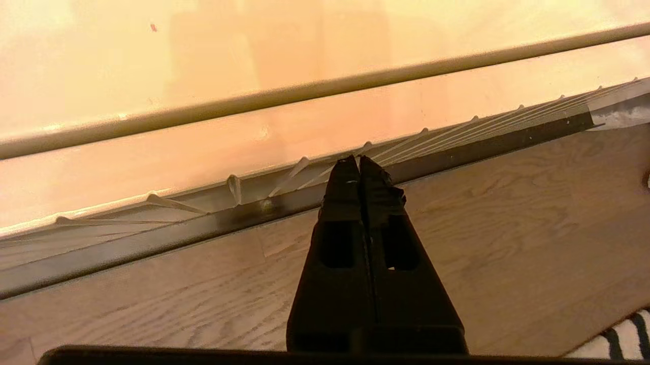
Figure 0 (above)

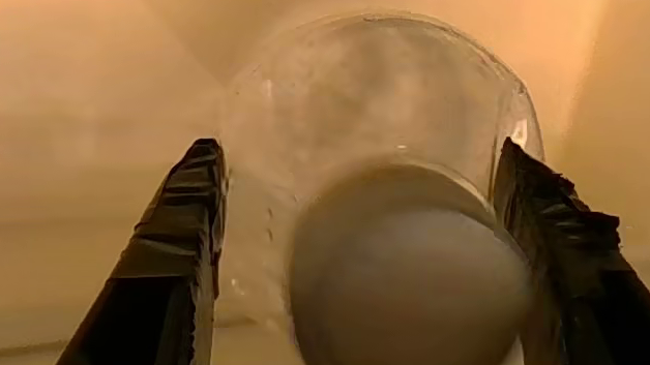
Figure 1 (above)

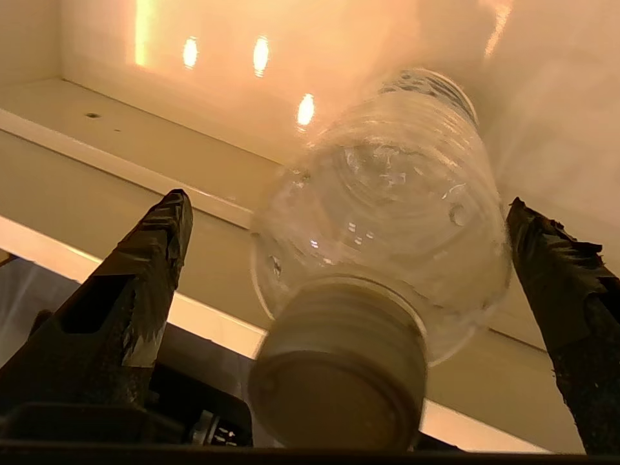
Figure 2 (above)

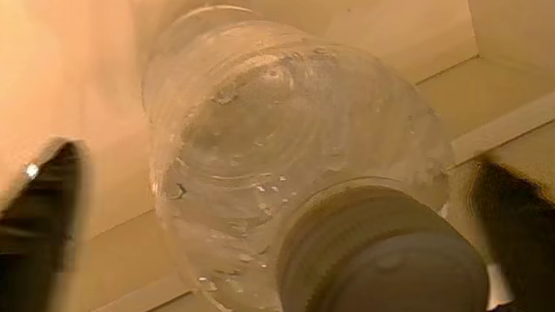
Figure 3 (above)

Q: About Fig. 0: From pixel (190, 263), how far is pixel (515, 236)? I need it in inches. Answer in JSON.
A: {"answer_in": 22.9}
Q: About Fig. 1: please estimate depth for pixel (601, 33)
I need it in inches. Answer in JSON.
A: {"answer_in": 14.4}
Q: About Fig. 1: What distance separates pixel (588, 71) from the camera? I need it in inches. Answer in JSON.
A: {"answer_in": 14.7}
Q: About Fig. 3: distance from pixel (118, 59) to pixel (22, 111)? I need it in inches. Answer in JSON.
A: {"answer_in": 1.9}
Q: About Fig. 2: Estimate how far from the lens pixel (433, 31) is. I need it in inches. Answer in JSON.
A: {"answer_in": 8.3}
